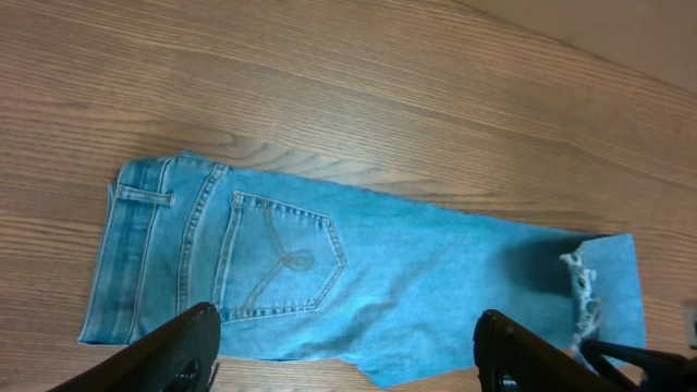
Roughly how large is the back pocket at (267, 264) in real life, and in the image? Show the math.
Real size ~ 14.0 cm
Endpoints: (220, 254), (336, 280)
Apparent size = sqrt((336 - 220)**2 + (280 - 254)**2) = 119 px
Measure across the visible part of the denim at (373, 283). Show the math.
Real size ~ 71.4 cm
Endpoints: (101, 243), (643, 323)
Apparent size = sqrt((643 - 101)**2 + (323 - 243)**2) = 548 px
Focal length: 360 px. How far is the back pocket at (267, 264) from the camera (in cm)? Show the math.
Distance = focal length * real size / apparent size = 360 * 14.0 / 119 = 42.4 cm
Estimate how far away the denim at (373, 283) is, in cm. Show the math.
Distance = focal length * real size / apparent size = 360 * 71.4 / 548 = 46.9 cm
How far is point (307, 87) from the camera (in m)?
0.435
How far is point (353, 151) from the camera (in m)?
0.451
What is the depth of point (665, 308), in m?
0.612
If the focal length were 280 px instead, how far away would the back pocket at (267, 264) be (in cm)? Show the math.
Distance = focal length * real size / apparent size = 280 * 14.0 / 119 = 32.9 cm
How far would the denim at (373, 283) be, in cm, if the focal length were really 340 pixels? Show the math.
Distance = focal length * real size / apparent size = 340 * 71.4 / 548 = 44.3 cm
